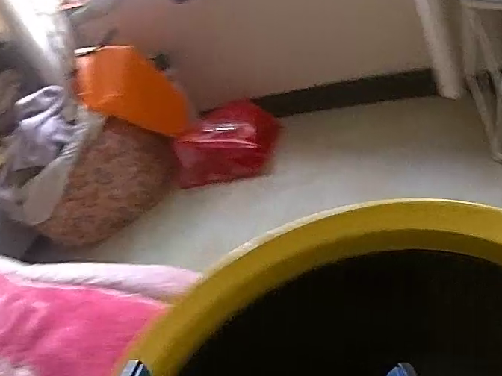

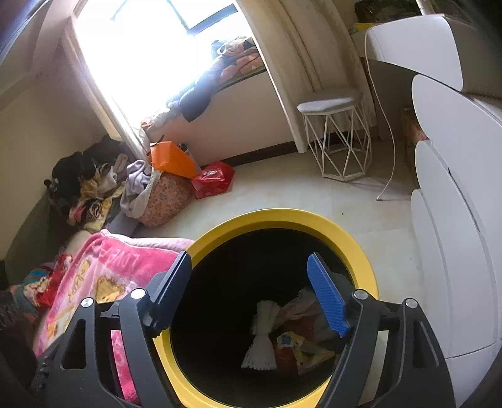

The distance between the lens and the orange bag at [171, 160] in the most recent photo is 1.40 m.
